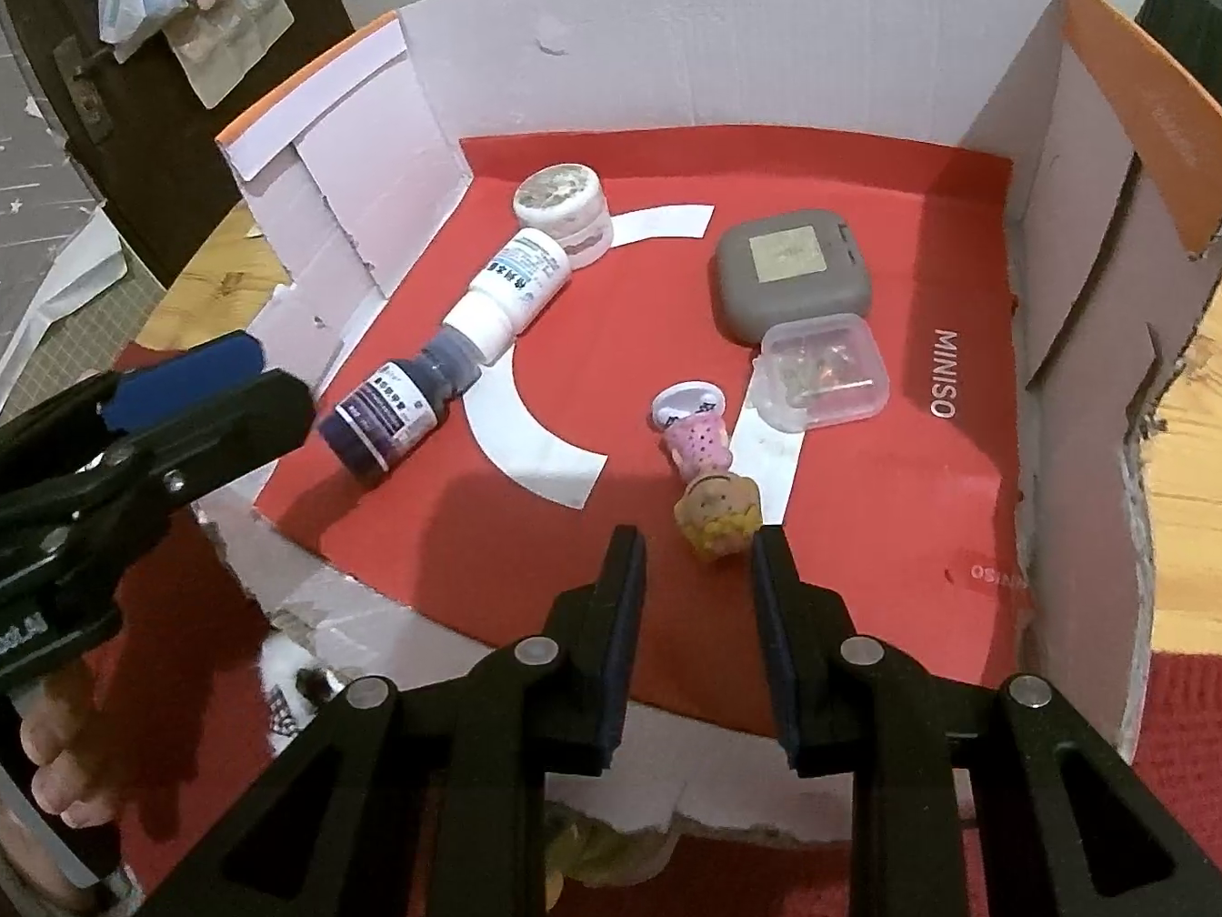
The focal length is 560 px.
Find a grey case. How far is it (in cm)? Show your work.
Position in the image: (796, 265)
Edge pixels: (718, 291), (860, 253)
Size in the image = sqrt((860 - 718)^2 + (291 - 253)^2) = 147 px
True size: about 4.8 cm
Depth = focal length * true size / size in the image = 560 * 4.8 / 147 = 18.3 cm
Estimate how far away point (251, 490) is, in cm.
16.8
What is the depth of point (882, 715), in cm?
6.2
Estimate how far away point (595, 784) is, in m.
0.078
